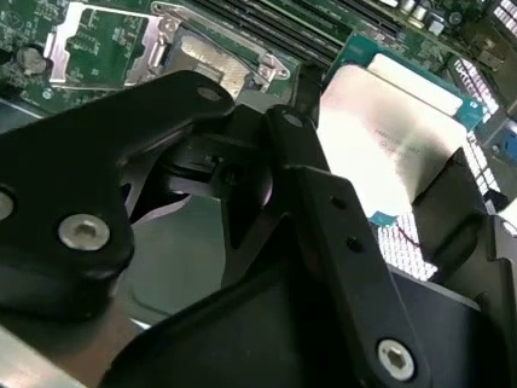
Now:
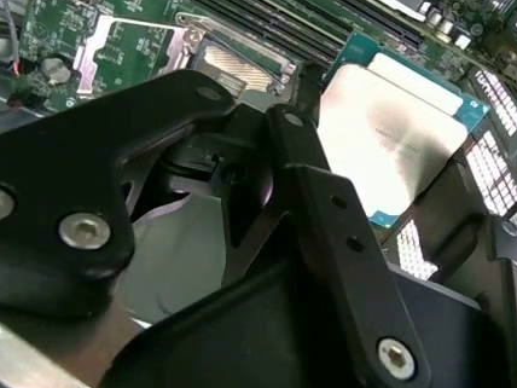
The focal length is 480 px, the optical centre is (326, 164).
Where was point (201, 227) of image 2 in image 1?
[179, 219]
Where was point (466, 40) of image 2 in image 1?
[440, 26]
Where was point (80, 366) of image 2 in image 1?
on the gripper
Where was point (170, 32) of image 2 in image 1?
[146, 20]
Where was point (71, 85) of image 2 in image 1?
[47, 75]
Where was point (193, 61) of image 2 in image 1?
[170, 50]
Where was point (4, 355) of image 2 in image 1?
on the gripper
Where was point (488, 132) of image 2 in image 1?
hidden
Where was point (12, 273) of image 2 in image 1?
on the gripper
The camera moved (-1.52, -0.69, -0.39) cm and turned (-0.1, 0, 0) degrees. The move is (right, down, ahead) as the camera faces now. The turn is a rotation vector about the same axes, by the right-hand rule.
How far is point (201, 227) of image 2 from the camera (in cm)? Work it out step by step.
Same point in image 1: (179, 219)
Lens distortion: small
Corrected for the turn = (179, 219) rotated by (0.1, 0, 0) degrees = (179, 218)
Shift in x = 179 − 201 = -22 px
Pixels from centre = 179 − 326 = -147 px
Depth = (focal length × move right − pixels from centre × move ahead) / shift = (480 × (-1.52) − (-147) × (-0.39)) / (-22) = (-729.6 − 57.33) / (-22) = -786.93 / (-22) = 35.8 cm
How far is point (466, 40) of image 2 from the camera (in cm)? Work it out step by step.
Same point in image 1: (440, 26)
Lens distortion: small
Corrected for the turn = (440, 26) rotated by (0.1, 0, 0) degrees = (440, 25)
Shift in x = 440 − 466 = -26 px
Pixels from centre = 440 − 326 = 114 px
Depth = (focal length × move right − pixels from centre × move ahead) / shift = (480 × (-1.52) − 114 × (-0.39)) / (-26) = (-729.6 − (-44.46)) / (-26) = -685.14 / (-26) = 26.4 cm
